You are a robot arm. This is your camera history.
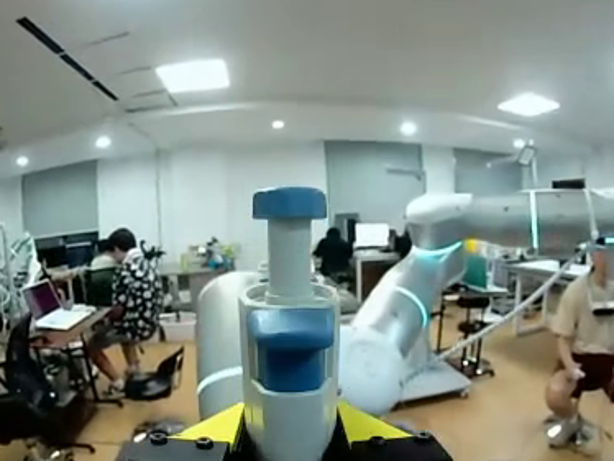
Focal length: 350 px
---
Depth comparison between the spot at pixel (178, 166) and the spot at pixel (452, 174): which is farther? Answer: The spot at pixel (452, 174).
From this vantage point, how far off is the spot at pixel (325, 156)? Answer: 5.52 m.
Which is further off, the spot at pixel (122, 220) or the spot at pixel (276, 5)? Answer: The spot at pixel (122, 220).
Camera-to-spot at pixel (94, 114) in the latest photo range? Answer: 3.20 m.
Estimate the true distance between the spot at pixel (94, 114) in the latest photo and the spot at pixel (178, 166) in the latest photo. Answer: 1.89 m.
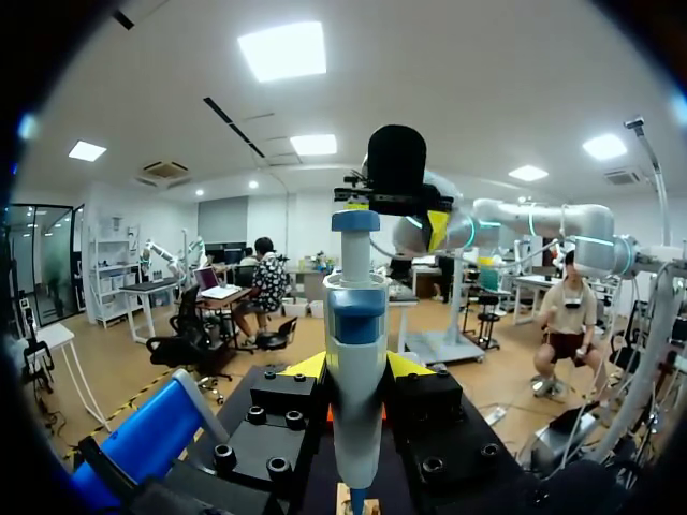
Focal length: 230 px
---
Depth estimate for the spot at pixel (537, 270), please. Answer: 4.04 m.
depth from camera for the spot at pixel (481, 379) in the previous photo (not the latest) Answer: 2.34 m.
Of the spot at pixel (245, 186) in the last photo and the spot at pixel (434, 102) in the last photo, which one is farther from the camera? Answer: The spot at pixel (245, 186) in the last photo.
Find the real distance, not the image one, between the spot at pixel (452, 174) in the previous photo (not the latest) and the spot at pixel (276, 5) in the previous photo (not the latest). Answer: 4.88 m.
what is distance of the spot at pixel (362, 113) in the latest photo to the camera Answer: 2.06 m.
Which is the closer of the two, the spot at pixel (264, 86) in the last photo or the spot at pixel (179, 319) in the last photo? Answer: The spot at pixel (179, 319) in the last photo.
